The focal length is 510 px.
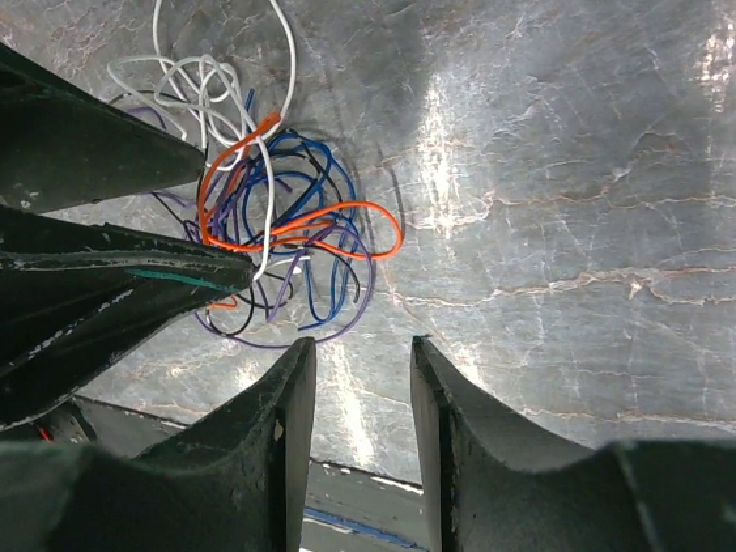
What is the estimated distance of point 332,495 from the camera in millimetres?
361

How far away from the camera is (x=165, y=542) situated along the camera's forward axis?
0.050 m

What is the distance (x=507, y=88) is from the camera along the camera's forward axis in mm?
178

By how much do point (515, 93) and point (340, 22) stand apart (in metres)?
0.070

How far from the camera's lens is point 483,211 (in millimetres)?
205

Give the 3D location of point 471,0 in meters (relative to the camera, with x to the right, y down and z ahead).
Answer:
(0.034, -0.091, 0.169)

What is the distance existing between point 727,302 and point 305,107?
0.585 ft

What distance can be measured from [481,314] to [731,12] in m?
0.135

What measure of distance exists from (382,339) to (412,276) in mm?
45

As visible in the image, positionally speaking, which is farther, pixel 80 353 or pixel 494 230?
pixel 494 230

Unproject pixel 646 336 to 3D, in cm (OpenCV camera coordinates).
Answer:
(11.0, 2.4, 20.0)

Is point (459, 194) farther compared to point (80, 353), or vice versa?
point (459, 194)

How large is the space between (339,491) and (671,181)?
0.287 metres

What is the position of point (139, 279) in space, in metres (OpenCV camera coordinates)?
(-0.062, 0.001, 0.138)

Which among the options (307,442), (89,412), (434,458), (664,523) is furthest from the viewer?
(89,412)

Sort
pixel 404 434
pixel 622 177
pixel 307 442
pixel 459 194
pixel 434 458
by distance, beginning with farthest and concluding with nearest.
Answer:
pixel 404 434 → pixel 459 194 → pixel 622 177 → pixel 307 442 → pixel 434 458

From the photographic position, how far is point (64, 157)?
0.164m

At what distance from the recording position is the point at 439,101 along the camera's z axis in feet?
0.624

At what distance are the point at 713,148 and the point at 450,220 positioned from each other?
9.3 cm

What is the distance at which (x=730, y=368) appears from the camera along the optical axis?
19.2 centimetres

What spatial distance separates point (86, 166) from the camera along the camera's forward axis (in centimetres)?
17.1

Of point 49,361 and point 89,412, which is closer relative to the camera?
point 49,361

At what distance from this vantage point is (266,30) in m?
0.206
